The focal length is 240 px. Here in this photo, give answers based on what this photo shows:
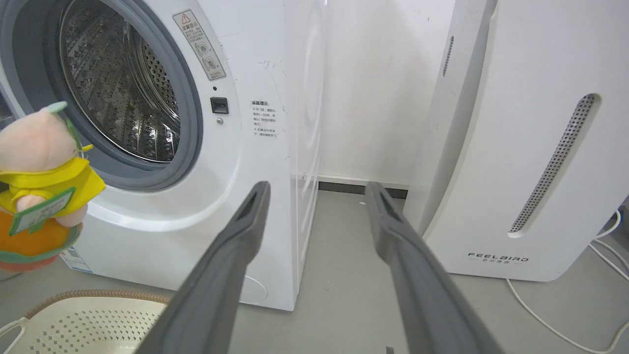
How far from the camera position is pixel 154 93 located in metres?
0.596

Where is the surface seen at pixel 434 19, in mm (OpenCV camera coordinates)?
(328, -423, 645)

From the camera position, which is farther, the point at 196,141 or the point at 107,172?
the point at 107,172

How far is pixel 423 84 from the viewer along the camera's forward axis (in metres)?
0.726

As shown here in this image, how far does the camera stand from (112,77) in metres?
0.524

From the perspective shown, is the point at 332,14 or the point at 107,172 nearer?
the point at 107,172

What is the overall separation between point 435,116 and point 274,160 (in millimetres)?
417

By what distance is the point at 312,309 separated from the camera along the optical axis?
1.883 feet

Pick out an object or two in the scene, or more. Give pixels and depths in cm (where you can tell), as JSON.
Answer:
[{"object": "toy", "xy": [39, 186]}, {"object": "drum", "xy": [118, 99], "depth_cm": 54.9}]

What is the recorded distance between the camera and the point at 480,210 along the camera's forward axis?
50.9 cm

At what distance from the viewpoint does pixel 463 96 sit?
1.435 ft

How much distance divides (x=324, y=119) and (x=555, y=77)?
23.16 inches

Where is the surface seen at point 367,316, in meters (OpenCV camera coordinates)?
(0.127, 0.333, 0.561)

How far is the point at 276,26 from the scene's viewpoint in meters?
0.252

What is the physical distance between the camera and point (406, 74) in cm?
72.3

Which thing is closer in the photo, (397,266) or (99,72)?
(397,266)

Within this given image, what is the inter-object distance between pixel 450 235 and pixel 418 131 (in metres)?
0.371

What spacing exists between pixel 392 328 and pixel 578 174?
18.96 inches
